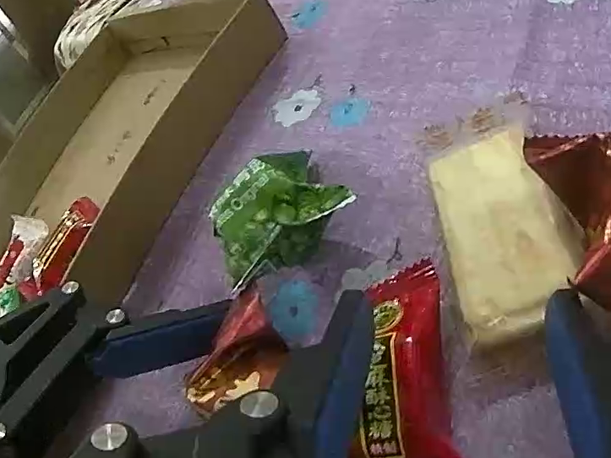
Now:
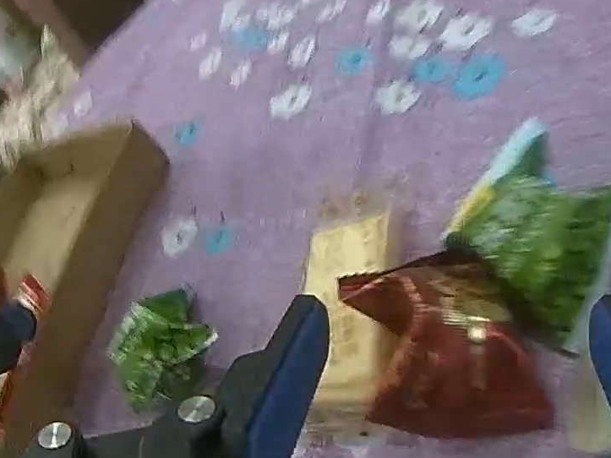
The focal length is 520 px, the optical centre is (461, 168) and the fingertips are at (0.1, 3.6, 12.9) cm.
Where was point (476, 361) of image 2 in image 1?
out of view
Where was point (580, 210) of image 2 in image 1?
out of view
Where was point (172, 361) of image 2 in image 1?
[292, 223]
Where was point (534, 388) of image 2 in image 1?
out of view
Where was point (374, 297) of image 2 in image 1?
[570, 160]
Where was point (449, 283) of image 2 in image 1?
out of view
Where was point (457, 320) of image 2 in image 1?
out of view
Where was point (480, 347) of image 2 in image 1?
out of view
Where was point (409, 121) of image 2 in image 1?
[576, 13]
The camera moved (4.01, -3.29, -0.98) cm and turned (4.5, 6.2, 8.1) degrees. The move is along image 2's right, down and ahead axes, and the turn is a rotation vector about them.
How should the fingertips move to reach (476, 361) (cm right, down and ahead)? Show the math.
Match in image 1: out of view, so can't triangulate
Depth ≈ 13.1 cm
Right of the camera ≈ 0.4 cm
Down from the camera ≈ 5.1 cm
From the fingertips = (right, down, depth) − fingertips = (0.4, 5.1, 13.1) − (0.1, 3.6, 12.9) = (0.3, 1.5, 0.2) cm
Between the fingers? maybe
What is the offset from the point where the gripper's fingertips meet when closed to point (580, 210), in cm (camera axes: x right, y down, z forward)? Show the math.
Match in image 1: out of view, so can't triangulate
Depth ≈ 14.4 cm
Right of the camera = (x − centre x) × depth / focal length = (580 − 461) × 14.4 / 520 = 3.3 cm
Down from the camera = (y − centre y) × depth / focal length = (210 − 168) × 14.4 / 520 = 1.2 cm
From the fingertips = (right, down, depth) − fingertips = (3.3, 1.2, 14.4) − (0.1, 3.6, 12.9) = (3.2, -2.4, 1.5) cm
Between the fingers? no
